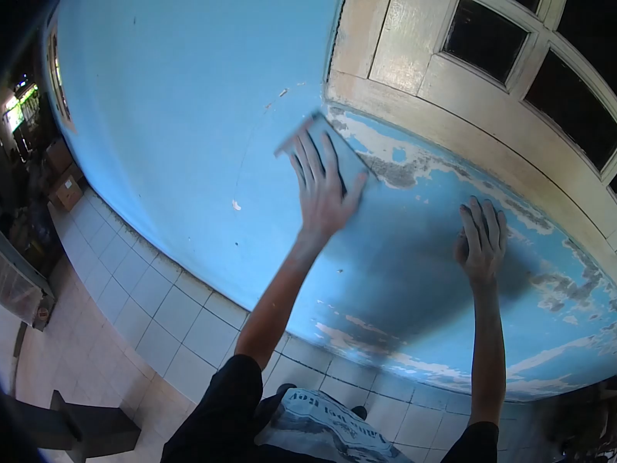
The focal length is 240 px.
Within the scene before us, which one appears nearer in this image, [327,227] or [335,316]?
[327,227]

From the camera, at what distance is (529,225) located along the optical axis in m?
0.237

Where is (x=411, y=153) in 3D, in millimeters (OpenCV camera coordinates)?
(131, -102, 275)

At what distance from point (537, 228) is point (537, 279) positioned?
0.143m

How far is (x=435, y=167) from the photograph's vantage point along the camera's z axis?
0.272 m

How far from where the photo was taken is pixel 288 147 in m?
0.356

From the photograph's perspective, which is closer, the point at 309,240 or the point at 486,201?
the point at 486,201

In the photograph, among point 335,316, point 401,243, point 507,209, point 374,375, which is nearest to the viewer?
point 507,209

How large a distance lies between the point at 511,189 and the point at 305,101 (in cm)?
30.5

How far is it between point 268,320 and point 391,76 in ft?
1.229

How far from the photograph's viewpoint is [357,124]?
0.283 m

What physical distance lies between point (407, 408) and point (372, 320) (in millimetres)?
1004

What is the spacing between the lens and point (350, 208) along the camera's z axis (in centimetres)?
36.1

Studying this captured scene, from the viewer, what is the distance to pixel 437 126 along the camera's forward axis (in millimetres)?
233

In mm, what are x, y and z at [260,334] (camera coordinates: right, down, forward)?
(-79, 162, 348)

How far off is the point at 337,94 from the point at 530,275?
1.482ft

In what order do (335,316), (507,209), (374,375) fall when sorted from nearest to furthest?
(507,209) → (335,316) → (374,375)

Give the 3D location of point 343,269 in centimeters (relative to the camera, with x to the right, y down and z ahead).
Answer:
(8.3, 9.3, 56.6)

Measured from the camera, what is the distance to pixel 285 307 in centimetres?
36.4

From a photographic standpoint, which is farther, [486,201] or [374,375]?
[374,375]

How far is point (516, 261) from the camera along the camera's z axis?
29.3 centimetres

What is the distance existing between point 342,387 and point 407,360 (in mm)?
535

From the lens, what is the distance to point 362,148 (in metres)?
0.307
